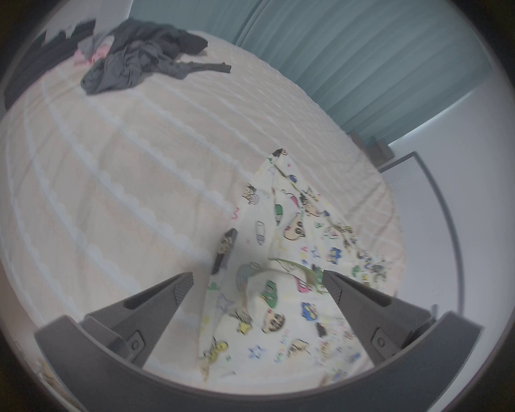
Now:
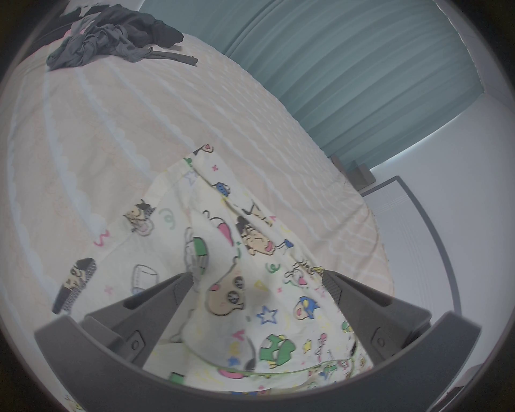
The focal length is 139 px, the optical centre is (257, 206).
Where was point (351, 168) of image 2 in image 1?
[370, 143]
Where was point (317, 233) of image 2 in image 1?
[345, 209]
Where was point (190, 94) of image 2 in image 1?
[245, 109]
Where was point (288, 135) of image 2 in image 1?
[315, 126]
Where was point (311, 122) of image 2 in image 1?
[329, 102]
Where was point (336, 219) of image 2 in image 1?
[359, 196]
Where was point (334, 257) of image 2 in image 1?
[358, 226]
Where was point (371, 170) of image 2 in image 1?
[389, 145]
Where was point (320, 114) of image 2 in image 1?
[338, 94]
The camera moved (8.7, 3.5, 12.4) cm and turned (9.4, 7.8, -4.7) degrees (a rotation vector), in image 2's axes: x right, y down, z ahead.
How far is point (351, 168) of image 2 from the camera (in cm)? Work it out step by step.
Match in image 1: (370, 143)
Lens distortion: too large to triangulate
Depth by eye ~ 130.7 cm
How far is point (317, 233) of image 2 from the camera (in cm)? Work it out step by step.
Match in image 1: (345, 209)
Lens distortion: too large to triangulate
Depth by eye ~ 30.8 cm
